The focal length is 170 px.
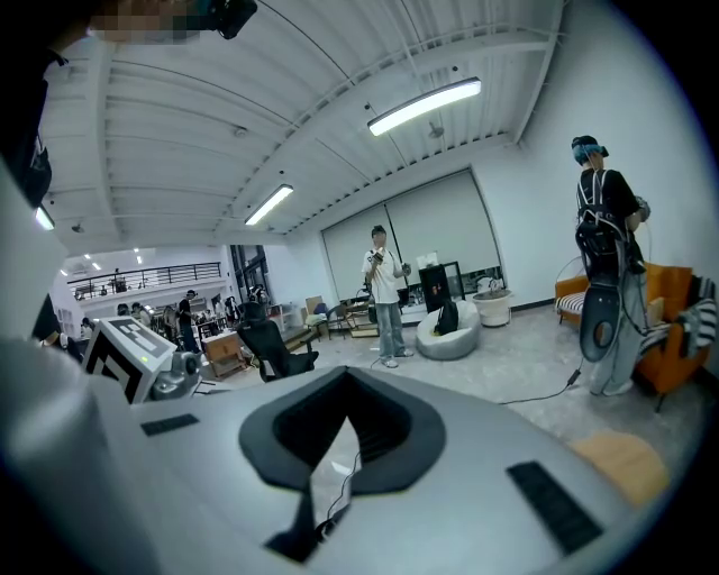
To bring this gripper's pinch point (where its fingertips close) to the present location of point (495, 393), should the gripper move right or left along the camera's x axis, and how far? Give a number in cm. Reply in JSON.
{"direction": "right", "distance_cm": 103.2}

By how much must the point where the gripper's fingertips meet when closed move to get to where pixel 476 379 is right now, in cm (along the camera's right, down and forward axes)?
(102.9, 71.6, 101.4)

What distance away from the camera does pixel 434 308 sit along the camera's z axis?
2.34 m

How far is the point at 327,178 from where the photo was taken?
2.32 meters

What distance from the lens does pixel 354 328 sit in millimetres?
3287

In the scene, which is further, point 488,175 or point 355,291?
point 355,291

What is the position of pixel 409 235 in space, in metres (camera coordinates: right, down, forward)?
(0.998, -0.899, 2.862)

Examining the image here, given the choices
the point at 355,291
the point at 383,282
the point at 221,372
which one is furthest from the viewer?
the point at 355,291

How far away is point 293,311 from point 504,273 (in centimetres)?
462.5

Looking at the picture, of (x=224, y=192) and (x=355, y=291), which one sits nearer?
(x=224, y=192)

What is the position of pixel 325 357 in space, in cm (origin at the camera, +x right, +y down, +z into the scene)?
(-44.1, 113.7, 255.9)

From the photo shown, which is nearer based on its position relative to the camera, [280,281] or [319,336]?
[319,336]

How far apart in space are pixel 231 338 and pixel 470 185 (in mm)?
4663

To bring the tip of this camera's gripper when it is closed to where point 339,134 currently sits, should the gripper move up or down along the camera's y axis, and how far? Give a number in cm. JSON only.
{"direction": "up", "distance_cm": 173.3}

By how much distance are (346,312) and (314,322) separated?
0.73 meters

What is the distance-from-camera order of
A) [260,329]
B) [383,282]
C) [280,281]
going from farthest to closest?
1. [280,281]
2. [383,282]
3. [260,329]

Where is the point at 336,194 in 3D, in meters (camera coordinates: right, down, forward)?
(-0.307, -1.691, 2.926)

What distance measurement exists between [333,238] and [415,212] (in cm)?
181.6

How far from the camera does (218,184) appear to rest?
1634 millimetres

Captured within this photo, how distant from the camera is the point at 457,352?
1.50 meters

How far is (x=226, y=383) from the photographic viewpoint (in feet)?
6.67

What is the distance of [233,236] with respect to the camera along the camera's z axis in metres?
3.00

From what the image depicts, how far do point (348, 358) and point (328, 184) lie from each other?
272.7 centimetres

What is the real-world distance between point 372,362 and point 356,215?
2734 mm

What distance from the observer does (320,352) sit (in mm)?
2841

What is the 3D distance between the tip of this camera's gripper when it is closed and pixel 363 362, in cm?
222.9

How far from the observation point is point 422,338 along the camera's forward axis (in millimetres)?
1869
